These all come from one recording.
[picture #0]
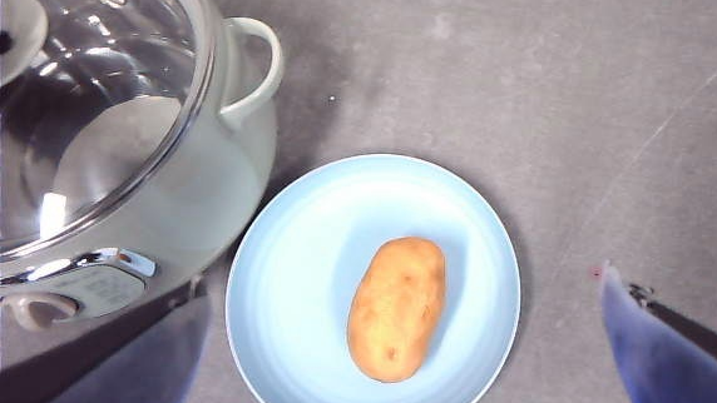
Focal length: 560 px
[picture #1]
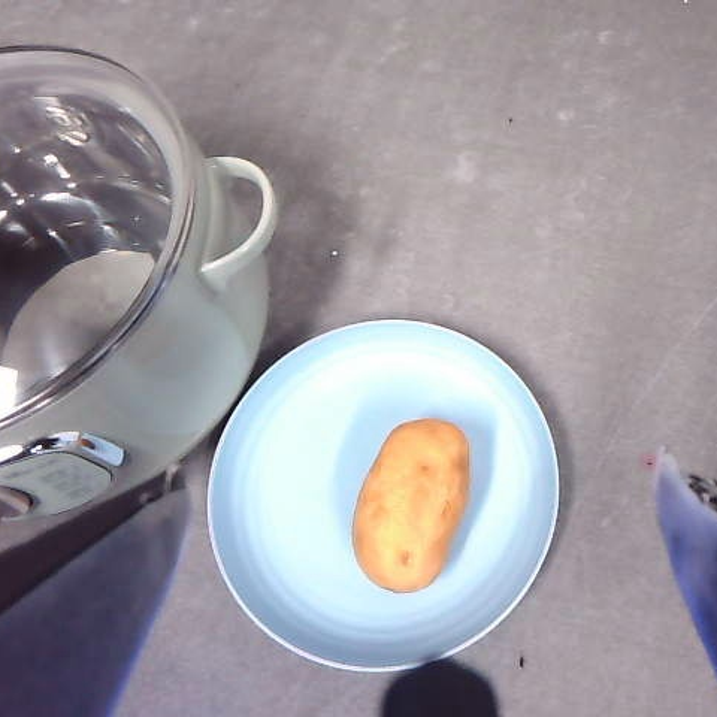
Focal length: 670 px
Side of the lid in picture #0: left.
